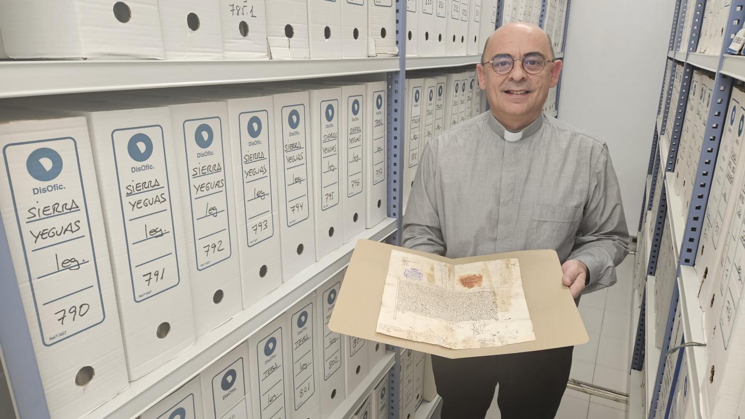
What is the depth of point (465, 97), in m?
1.99
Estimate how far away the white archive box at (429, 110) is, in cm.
170.9
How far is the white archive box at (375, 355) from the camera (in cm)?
156.2
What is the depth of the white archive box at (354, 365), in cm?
143.4
